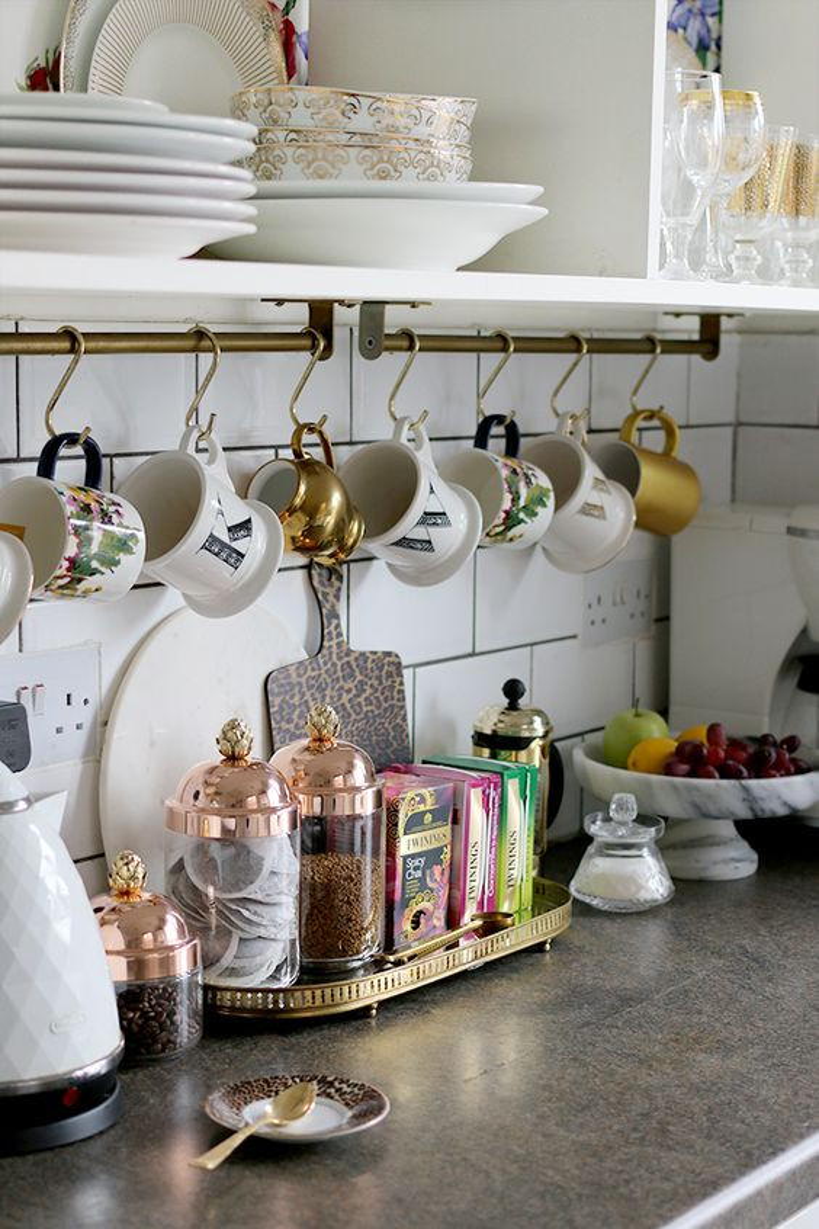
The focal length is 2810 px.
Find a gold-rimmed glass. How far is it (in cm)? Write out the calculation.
Position in the image: (732, 170)
Edge pixels: (709, 278), (750, 90)
Size in the image = √((750 − 709)² + (278 − 90)²) = 192 px
Actual size ≈ 14.9 cm
Depth = focal length × actual size ÷ size in the image = 2810 × 14.9 ÷ 192 = 218.1 cm
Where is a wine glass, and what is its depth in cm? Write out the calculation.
Position in the image: (689, 160)
Edge pixels: (675, 276), (697, 71)
Size in the image = √((697 − 675)² + (276 − 71)²) = 206 px
Actual size ≈ 15.7 cm
Depth = focal length × actual size ÷ size in the image = 2810 × 15.7 ÷ 206 = 214.2 cm
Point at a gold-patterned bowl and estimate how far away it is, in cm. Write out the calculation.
Position in the image: (356, 112)
Edge pixels: (231, 103), (472, 118)
Size in the image = √((472 − 231)² + (118 − 103)²) = 241 px
Actual size ≈ 16.3 cm
Depth = focal length × actual size ÷ size in the image = 2810 × 16.3 ÷ 241 = 190.1 cm
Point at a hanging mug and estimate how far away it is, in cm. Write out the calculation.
Position in the image: (204, 529)
Edge pixels: (160, 453), (247, 606)
Size in the image = √((247 − 160)² + (606 − 453)²) = 176 px
Actual size ≈ 12.9 cm
Depth = focal length × actual size ÷ size in the image = 2810 × 12.9 ÷ 176 = 206.0 cm
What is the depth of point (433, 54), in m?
2.10
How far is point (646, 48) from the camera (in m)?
2.02
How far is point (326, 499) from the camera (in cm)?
216.9
